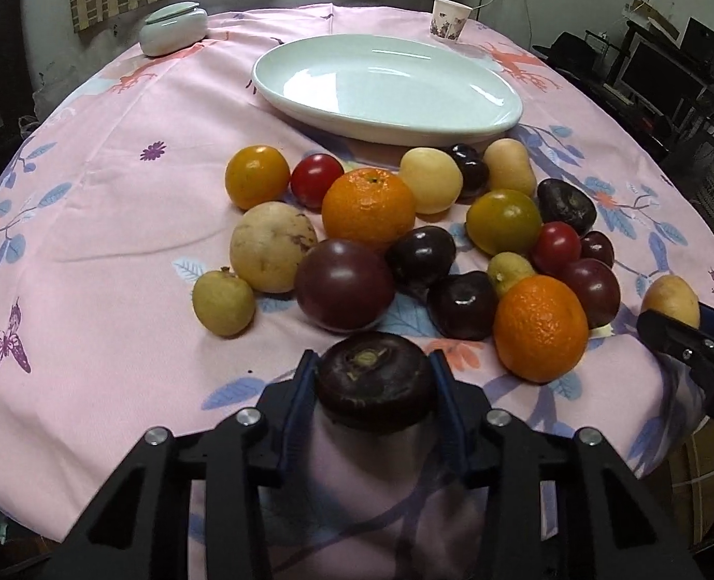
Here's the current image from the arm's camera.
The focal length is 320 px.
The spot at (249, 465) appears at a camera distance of 3 inches.
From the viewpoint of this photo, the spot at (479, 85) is 11 inches away.
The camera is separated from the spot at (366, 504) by 4 inches.
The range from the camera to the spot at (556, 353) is 4 inches.
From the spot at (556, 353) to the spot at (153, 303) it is 7 inches.
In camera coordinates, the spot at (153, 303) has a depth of 5 inches.
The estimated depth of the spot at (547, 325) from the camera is 4 inches.
